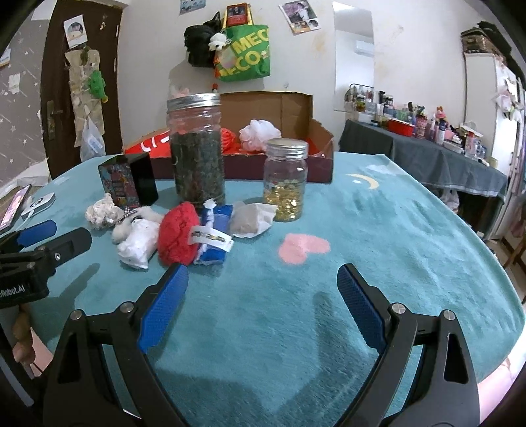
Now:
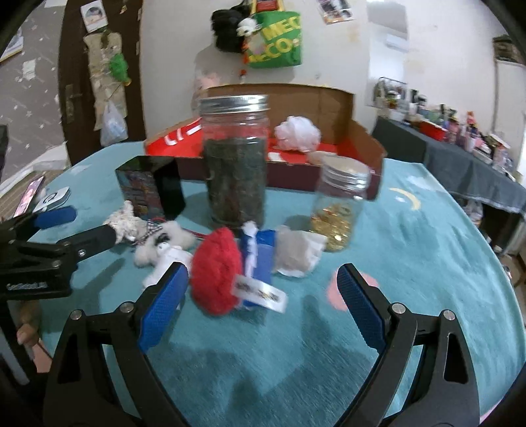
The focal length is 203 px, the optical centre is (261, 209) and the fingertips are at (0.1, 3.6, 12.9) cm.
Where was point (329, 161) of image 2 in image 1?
[274, 141]
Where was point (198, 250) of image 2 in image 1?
[164, 218]
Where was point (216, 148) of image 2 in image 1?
[179, 138]
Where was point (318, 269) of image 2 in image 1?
[270, 233]
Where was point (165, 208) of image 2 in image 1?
[140, 197]
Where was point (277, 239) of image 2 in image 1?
[234, 211]
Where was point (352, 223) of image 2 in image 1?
[301, 196]
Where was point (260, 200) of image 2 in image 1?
[218, 181]
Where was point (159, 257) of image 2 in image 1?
[133, 229]
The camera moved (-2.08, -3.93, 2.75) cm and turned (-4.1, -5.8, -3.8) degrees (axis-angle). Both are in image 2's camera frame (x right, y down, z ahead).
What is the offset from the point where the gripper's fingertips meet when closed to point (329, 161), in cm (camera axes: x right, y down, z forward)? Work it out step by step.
In image 1: (274, 141)
Lens distortion: small
Without the rotation = (274, 141) rotated by (4.1, 5.8, 3.8) degrees = (301, 125)
Parallax in y = 125 - 161 = -36 px
Pixels from centre = 125 - 209 = -84 px
Depth = (focal length · move down - pixels from centre · move ahead) / parallax = (203 · (-3.93) - (-84) · 2.75) / (-36) = (-797.79 - (-231)) / (-36) = -566.79 / (-36) = 15.7 cm
Right of the camera ≈ 5.6 cm
Down from the camera ≈ -4.0 cm
Offset = (right, down, depth) - fingertips = (5.6, -4.0, 15.7) - (0.1, 3.6, 12.9) = (5.5, -7.6, 2.8) cm
Between the fingers? no
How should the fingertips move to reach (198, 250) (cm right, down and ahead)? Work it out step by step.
In image 1: (164, 218)
Lens distortion: small
Without the rotation = (164, 218) rotated by (4.1, 5.8, 3.8) degrees = (188, 198)
Parallax in y = 198 - 250 = -52 px
Pixels from centre = 198 - 209 = -11 px
Depth = (focal length · move down - pixels from centre · move ahead) / parallax = (203 · (-3.93) - (-11) · 2.75) / (-52) = (-797.79 - (-30.25)) / (-52) = -767.54 / (-52) = 14.8 cm
Right of the camera ≈ -4.8 cm
Down from the camera ≈ 3.1 cm
Offset = (right, down, depth) - fingertips = (-4.8, 3.1, 14.8) - (0.1, 3.6, 12.9) = (-4.9, -0.5, 1.9) cm
Between the fingers? no
